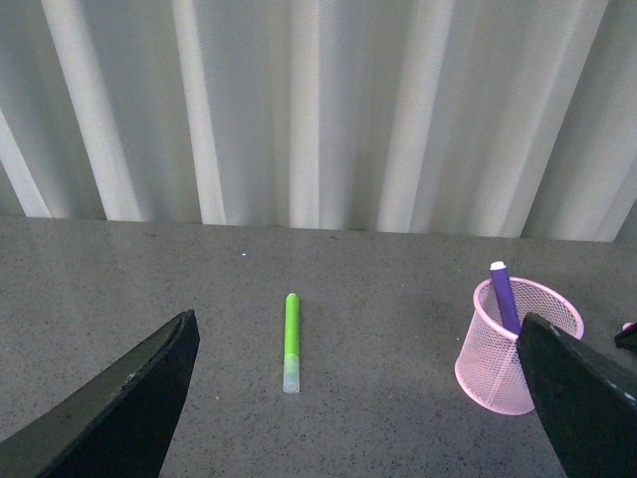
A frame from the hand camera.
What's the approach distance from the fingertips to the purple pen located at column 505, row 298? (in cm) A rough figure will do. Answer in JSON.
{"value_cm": 22}
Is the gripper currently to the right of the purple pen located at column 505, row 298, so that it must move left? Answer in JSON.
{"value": false}
